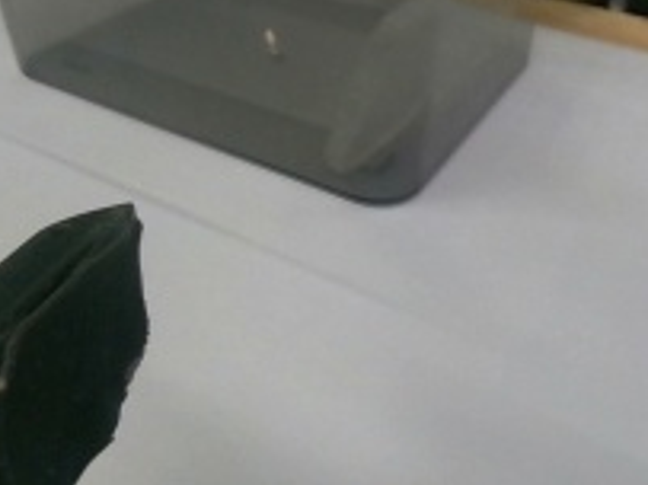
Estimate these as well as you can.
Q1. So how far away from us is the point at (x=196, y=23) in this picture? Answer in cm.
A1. 26

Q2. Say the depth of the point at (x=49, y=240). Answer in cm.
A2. 8

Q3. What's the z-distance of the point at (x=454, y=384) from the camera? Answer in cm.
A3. 21

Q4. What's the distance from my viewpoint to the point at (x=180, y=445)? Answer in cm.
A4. 20

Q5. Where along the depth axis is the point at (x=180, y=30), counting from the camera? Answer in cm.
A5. 27

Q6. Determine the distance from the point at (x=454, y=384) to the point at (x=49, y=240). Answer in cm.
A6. 15

